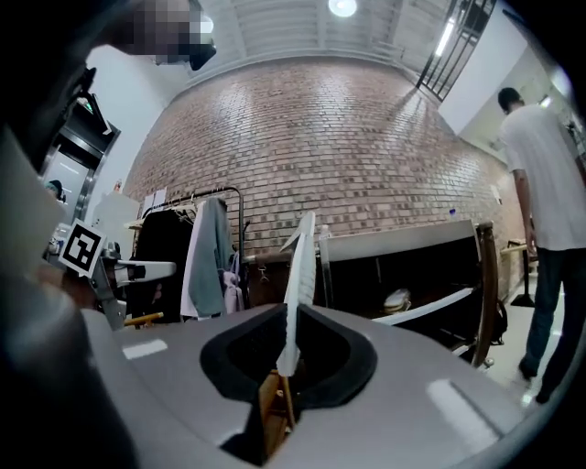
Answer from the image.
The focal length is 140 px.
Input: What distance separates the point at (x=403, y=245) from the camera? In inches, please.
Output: 15.4 inches
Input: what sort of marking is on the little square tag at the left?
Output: a black and white square code pattern
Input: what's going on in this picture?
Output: it's a fisheye view past a gripper holding something white, in a room with a brick wall, a rack of hanging clothes and a person standing on the right.
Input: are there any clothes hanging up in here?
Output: yes, on a rack
